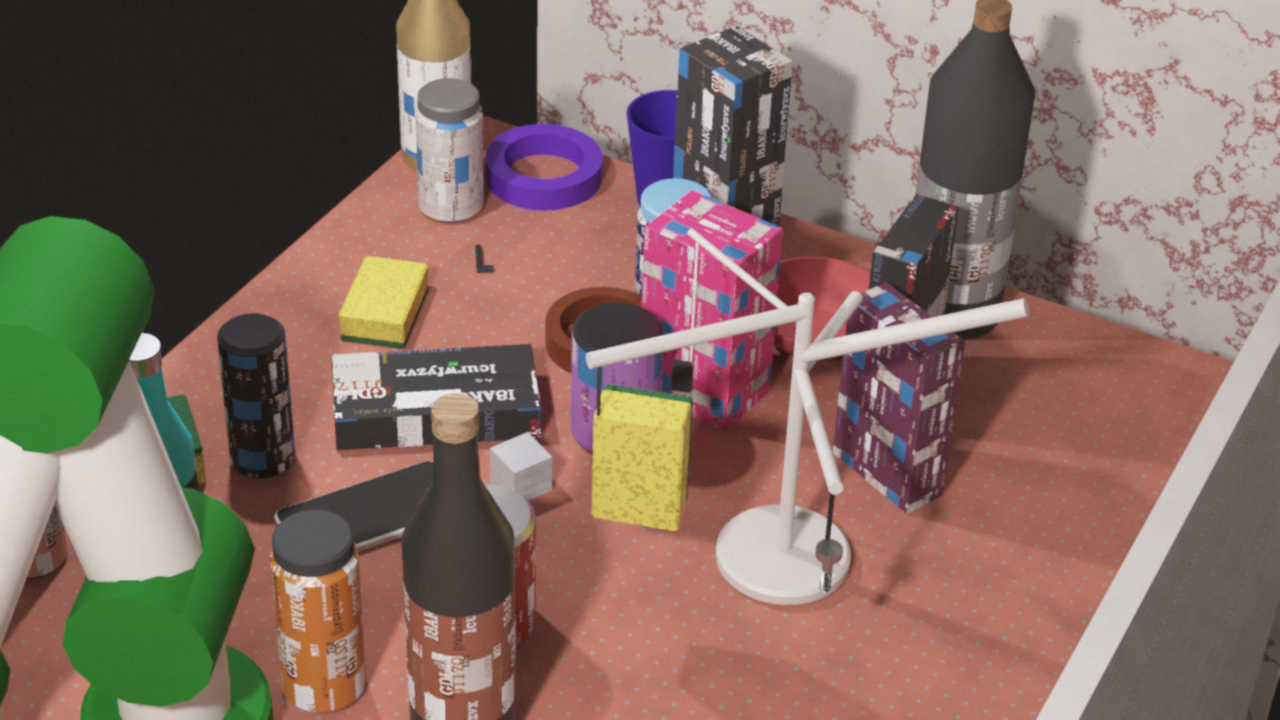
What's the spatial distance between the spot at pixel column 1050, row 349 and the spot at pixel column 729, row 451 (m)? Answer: 0.32
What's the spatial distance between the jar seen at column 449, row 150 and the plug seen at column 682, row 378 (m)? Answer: 0.42
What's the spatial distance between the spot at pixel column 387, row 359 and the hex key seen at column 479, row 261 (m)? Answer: 0.19
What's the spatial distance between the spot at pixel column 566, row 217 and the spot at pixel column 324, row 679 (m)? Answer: 0.65
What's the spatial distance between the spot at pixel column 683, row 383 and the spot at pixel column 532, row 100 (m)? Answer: 2.06
